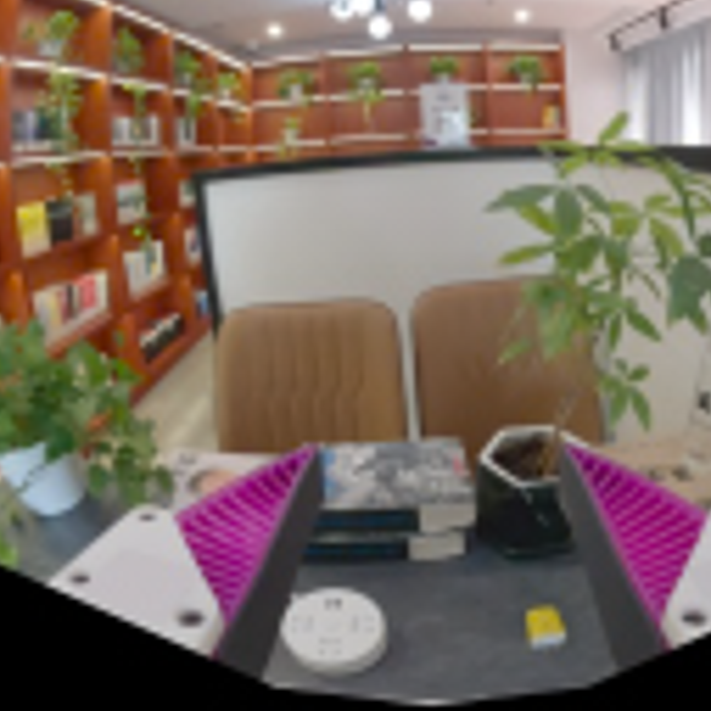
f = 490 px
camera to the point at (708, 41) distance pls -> 2.03 meters.
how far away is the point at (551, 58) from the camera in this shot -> 3.87 meters.
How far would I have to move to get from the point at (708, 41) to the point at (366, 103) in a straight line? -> 3.21 meters.
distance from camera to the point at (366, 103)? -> 4.33 meters.
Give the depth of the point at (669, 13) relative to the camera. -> 2.34 meters.
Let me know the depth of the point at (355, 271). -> 1.56 meters.
